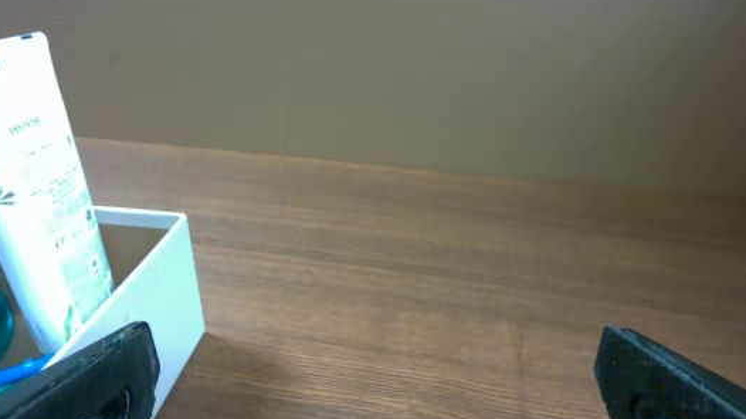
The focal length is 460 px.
Could you work out how far sideways the hand has to go to line up with the bottle located at (3, 128)? 0.189m left
What's the along-axis gap between the gripper tips and the bottle located at (3, 128)? 0.139m
